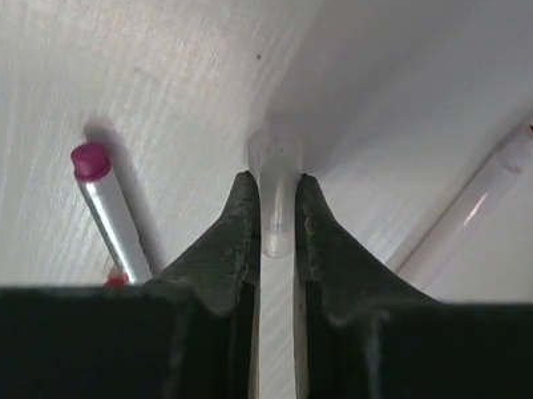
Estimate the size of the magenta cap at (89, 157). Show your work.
Actual size: about 1.1 cm
Edges: (86, 144), (95, 180)
Size in pixels = sqrt((95 - 86)^2 + (180 - 144)^2) = 37 px
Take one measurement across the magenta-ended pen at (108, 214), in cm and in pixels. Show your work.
Actual size: about 1.1 cm
Edges: (95, 220), (128, 207)
Size in pixels = sqrt((128 - 95)^2 + (220 - 207)^2) = 35 px
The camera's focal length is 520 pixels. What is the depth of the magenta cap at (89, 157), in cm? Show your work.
Distance from the camera = focal length * actual size / size in pixels = 520 * 1.1 / 37 = 15.5 cm
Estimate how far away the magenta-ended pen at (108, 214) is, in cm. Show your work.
Distance from the camera = focal length * actual size / size in pixels = 520 * 1.1 / 35 = 16.3 cm
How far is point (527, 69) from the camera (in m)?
0.13
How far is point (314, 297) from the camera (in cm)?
7.1
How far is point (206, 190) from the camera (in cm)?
16.1
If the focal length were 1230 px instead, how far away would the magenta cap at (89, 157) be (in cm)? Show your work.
Distance from the camera = focal length * actual size / size in pixels = 1230 * 1.1 / 37 = 36.6 cm
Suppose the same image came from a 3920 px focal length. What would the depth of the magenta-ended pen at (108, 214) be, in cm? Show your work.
Distance from the camera = focal length * actual size / size in pixels = 3920 * 1.1 / 35 = 123.2 cm
